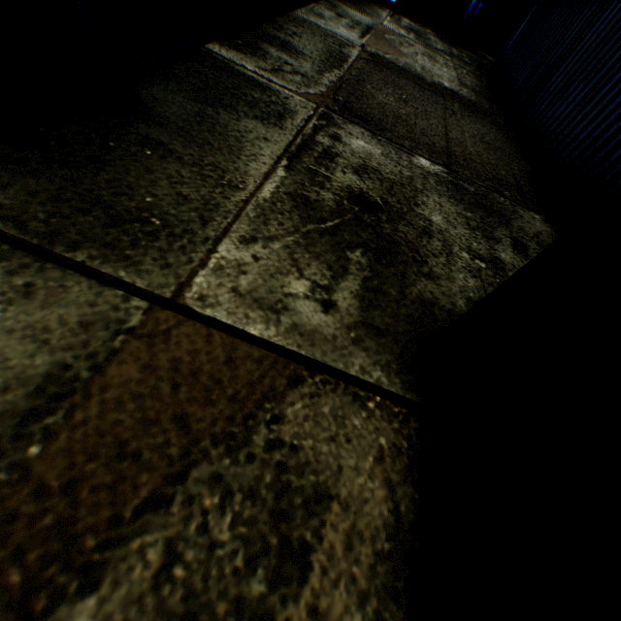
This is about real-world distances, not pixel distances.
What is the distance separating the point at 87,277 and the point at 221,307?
2.63ft

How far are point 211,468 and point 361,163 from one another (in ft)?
12.4

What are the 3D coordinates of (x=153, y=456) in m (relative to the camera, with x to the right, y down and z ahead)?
(-0.74, 0.69, 1.47)

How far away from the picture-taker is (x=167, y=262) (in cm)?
213

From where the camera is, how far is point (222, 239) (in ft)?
7.96

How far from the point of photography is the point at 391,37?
9.61 m

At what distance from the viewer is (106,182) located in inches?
93.4

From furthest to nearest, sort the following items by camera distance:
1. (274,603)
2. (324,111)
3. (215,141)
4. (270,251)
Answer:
1. (324,111)
2. (215,141)
3. (270,251)
4. (274,603)

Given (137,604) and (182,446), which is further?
(182,446)

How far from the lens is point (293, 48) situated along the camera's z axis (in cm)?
580

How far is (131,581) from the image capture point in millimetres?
1218

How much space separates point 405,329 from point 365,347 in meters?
0.45

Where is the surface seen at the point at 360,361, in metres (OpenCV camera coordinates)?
(0.35, 0.36, 2.18)

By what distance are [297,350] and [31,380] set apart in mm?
1379

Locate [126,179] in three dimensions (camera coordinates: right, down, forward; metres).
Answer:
(-1.46, -1.04, 2.47)

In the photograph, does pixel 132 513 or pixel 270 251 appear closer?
pixel 132 513

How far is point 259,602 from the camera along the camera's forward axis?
1.30 meters

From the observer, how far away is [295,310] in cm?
226

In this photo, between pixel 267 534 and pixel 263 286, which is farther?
pixel 263 286

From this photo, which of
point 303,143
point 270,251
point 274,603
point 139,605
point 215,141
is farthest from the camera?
point 303,143

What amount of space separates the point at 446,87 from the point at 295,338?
30.1 ft

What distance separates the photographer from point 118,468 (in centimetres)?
141

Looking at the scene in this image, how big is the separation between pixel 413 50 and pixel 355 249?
10286 millimetres
